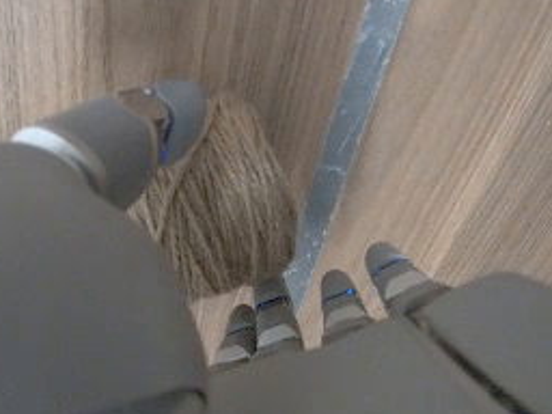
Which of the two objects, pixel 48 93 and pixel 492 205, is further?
pixel 492 205

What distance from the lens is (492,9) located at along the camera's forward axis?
234 mm

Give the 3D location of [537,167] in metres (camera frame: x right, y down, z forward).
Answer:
(0.145, -0.019, 0.303)

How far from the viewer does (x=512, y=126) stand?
278 mm

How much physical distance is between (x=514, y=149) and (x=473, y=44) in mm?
74

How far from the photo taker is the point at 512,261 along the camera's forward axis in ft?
1.14

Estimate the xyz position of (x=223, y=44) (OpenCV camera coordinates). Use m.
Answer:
(-0.023, -0.059, 0.194)

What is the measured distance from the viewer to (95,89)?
182mm

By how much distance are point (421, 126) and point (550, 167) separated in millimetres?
100

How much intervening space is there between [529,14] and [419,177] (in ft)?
0.27

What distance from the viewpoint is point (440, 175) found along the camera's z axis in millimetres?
279

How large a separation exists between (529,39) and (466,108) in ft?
0.12

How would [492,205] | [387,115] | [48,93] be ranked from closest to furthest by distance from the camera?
1. [48,93]
2. [387,115]
3. [492,205]

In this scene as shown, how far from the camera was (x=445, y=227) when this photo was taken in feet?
1.00

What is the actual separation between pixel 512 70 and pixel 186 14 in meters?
0.16

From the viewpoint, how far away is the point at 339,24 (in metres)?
0.21

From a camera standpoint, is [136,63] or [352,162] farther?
[352,162]

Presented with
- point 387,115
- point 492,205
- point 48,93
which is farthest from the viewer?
point 492,205

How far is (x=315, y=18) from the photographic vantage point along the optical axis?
20.3cm

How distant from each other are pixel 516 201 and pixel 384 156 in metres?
0.11

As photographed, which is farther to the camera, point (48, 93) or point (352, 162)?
point (352, 162)

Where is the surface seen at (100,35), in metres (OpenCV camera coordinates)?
(-0.066, -0.058, 0.173)

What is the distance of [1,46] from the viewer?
0.16 meters
